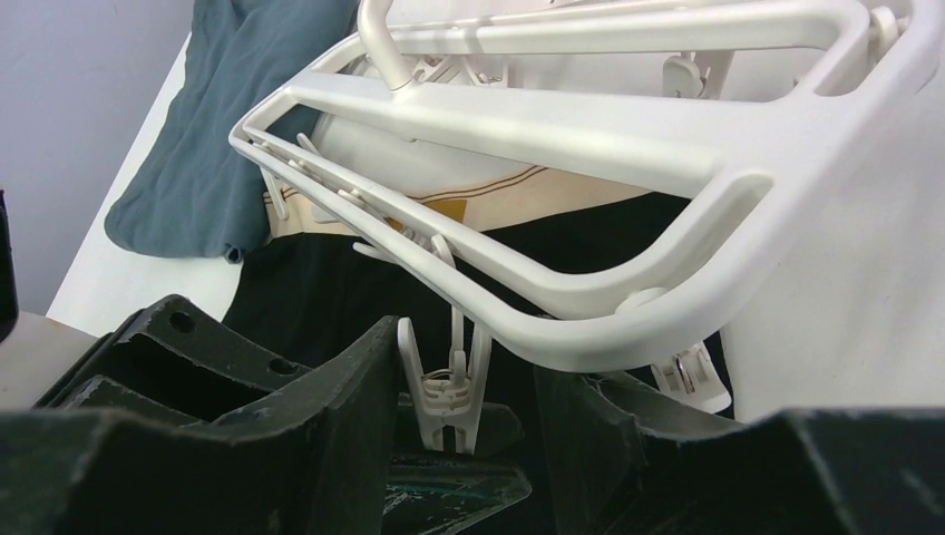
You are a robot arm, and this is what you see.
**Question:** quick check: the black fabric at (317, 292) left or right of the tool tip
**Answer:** Left

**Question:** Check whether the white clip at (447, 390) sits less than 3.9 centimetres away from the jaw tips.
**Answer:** Yep

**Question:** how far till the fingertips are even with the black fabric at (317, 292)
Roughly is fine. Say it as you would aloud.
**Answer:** Eleven centimetres

